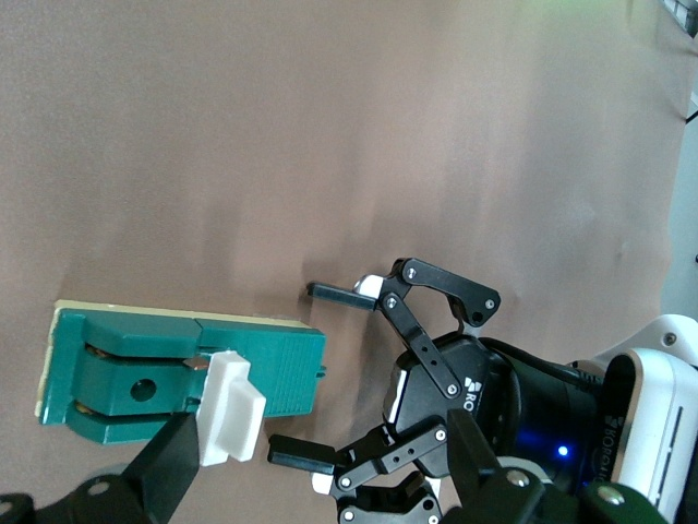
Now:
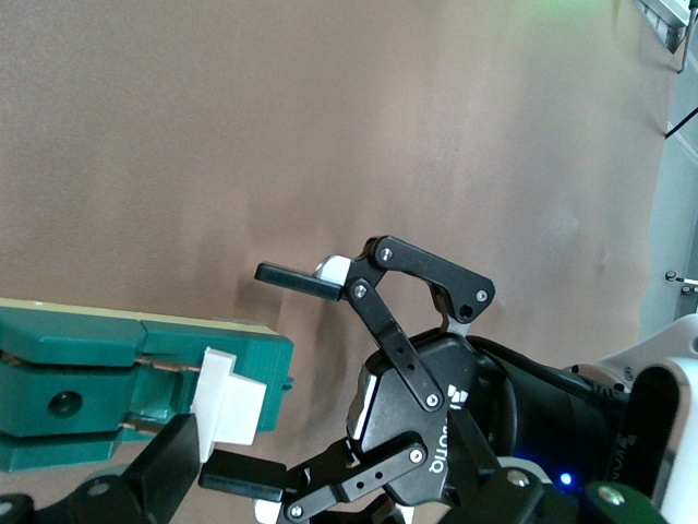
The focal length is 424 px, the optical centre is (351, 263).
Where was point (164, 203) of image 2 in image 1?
[209, 215]
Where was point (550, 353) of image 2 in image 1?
[567, 340]
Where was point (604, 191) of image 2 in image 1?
[621, 180]
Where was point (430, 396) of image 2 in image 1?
[450, 386]
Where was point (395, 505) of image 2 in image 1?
[424, 478]
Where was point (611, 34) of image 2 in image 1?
[626, 24]
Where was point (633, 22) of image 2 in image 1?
[649, 9]
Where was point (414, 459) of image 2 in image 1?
[439, 437]
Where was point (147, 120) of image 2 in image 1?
[194, 142]
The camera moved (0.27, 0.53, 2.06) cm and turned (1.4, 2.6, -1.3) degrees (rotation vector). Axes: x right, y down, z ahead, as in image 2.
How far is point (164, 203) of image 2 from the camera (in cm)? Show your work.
In image 1: (209, 215)
Lens distortion: small
Corrected for the turn = (209, 215) rotated by (-1.4, -2.6, 1.3) degrees = (189, 221)
Parallax in x = 189 - 164 = 25 px
Pixels from centre = 189 - 351 = -162 px
Depth = (focal length · move right - pixels from centre · move ahead) / parallax = (424 · 0.27 - (-162) · 2.06) / 25 = (114.48 - (-333.72)) / 25 = 448.2 / 25 = 17.9 cm
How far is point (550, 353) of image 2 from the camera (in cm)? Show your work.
In image 1: (567, 340)
Lens distortion: small
Corrected for the turn = (567, 340) rotated by (-1.4, -2.6, 1.3) degrees = (542, 354)
Parallax in x = 542 - 550 = -8 px, too small to triangulate
Depth by eye ≈ 41.4 cm
